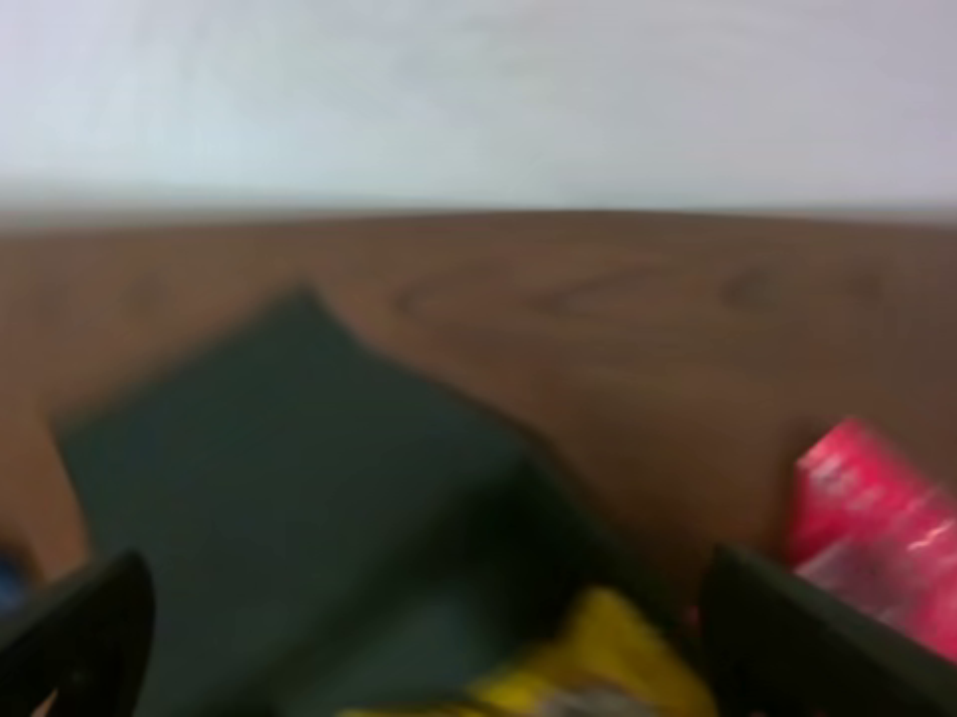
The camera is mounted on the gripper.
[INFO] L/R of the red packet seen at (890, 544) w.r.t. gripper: right
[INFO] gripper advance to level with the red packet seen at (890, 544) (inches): 7.7
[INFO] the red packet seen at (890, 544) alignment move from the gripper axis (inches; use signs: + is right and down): [9.7, 6.3]
